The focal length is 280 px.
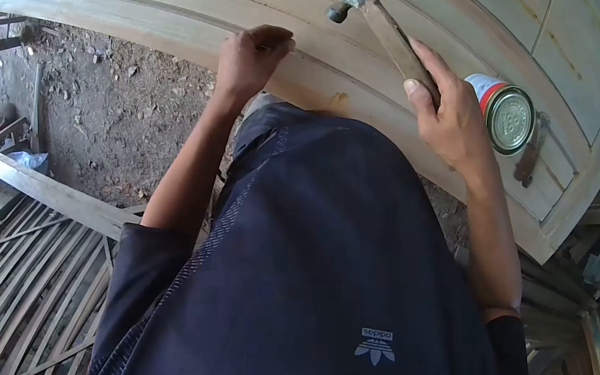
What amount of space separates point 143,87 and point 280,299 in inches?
59.53

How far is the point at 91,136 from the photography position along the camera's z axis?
1.441 meters

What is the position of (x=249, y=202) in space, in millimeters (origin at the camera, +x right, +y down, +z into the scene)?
(-50, 15, 272)

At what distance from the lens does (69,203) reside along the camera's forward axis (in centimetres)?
106.3

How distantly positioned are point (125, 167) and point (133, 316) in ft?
5.413

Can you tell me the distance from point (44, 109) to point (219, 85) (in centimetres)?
201.7

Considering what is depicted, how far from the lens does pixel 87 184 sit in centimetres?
162.2

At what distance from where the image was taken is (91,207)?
3.444 ft

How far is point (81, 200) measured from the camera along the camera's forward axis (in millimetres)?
1051

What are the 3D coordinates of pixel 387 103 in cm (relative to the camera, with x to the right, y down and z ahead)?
(14.8, -13.7, 43.7)

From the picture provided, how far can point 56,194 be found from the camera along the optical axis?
1050mm

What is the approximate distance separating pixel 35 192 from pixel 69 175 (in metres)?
0.576

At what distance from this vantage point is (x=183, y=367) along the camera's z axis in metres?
0.143

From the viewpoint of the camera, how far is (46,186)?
3.387 feet

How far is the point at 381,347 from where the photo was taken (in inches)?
6.24

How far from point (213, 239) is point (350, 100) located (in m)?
0.313

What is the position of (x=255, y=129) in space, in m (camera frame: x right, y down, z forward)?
(-0.074, -0.098, 0.461)

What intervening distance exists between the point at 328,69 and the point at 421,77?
18.6 centimetres
